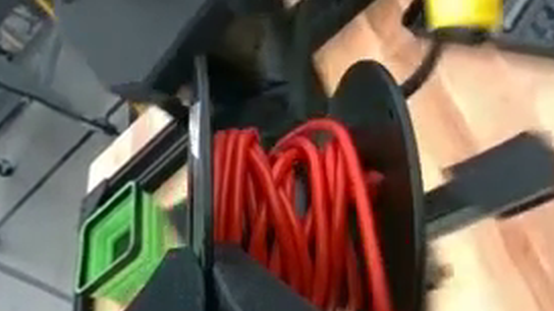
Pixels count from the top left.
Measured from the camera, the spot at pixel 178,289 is 0.08m away.
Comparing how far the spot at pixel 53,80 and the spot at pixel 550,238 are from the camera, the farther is the spot at pixel 53,80.
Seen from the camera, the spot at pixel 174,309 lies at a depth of 0.08m.
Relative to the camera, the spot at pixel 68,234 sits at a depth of 3.09m.
